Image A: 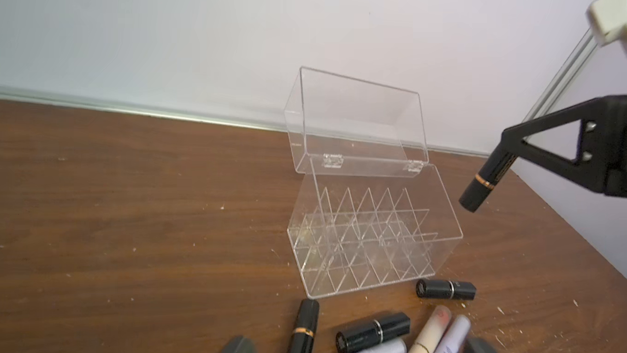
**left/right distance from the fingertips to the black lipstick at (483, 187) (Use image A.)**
Looks like 4.8 inches right.

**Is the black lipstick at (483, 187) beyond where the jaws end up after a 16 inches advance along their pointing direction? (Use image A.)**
Nope.

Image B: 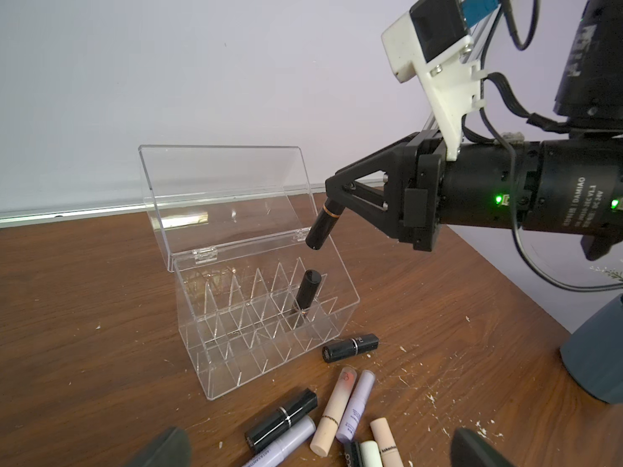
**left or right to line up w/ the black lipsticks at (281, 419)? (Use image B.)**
Left for the black lipsticks at (281, 419).

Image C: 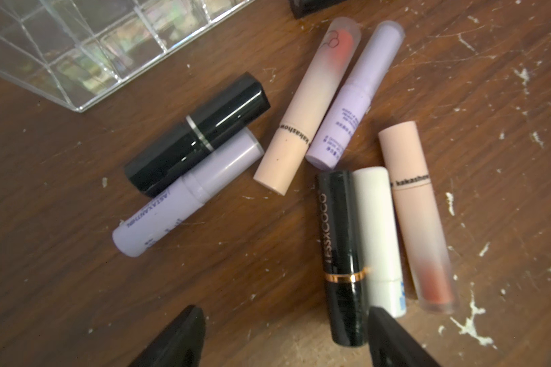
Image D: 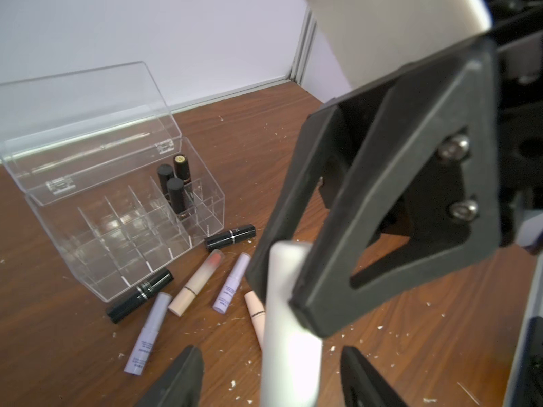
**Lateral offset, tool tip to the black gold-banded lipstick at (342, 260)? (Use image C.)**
It comes to 1.1 inches right.

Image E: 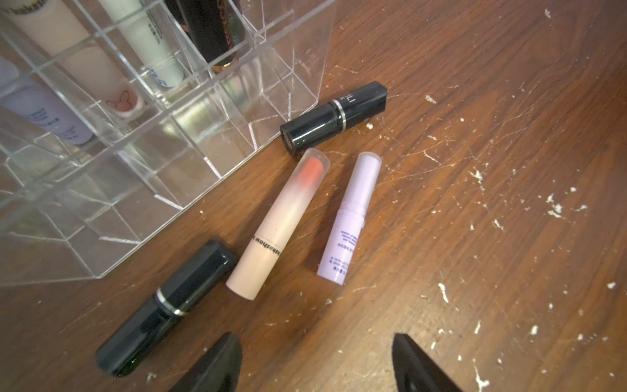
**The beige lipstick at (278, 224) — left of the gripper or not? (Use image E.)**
Yep.

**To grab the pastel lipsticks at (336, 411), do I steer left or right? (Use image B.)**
Right for the pastel lipsticks at (336, 411).

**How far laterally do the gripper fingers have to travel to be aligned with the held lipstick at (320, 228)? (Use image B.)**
Probably 0.2 inches right.

